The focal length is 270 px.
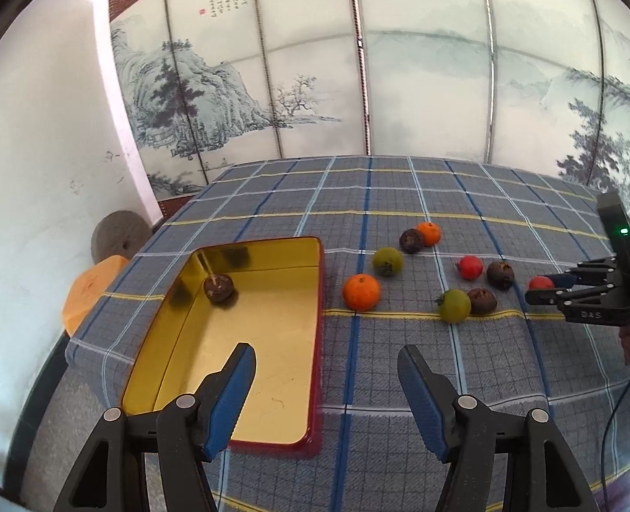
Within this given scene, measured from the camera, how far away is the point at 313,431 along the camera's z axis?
0.508 ft

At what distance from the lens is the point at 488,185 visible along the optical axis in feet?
1.659

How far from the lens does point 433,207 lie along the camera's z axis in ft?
1.439

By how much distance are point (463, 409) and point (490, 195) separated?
21.47 inches

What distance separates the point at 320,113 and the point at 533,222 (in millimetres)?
912

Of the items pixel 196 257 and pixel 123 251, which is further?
pixel 123 251

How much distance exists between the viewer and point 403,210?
43.9 centimetres

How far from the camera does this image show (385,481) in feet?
0.465

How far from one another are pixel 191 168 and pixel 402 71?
1.222 meters

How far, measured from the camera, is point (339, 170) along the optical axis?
2.058 ft

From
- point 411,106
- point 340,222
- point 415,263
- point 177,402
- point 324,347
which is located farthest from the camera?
point 411,106

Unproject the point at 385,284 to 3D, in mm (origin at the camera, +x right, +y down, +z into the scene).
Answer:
(83, 33, 307)

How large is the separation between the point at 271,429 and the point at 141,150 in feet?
5.910

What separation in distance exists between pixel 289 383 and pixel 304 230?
0.829 ft

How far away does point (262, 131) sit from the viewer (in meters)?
1.213

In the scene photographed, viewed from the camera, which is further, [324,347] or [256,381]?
[324,347]

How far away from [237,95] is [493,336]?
4.482 feet

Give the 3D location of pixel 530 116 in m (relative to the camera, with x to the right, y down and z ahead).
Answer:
(0.795, -0.551, 0.667)

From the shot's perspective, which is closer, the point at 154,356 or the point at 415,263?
the point at 154,356

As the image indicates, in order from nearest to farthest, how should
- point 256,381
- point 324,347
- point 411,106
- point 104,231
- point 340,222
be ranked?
1. point 256,381
2. point 324,347
3. point 340,222
4. point 411,106
5. point 104,231

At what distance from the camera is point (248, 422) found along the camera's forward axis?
0.649 feet

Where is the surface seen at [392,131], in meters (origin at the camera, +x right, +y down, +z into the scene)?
(0.288, -0.480, 0.919)

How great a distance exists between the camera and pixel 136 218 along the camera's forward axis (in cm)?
143.9
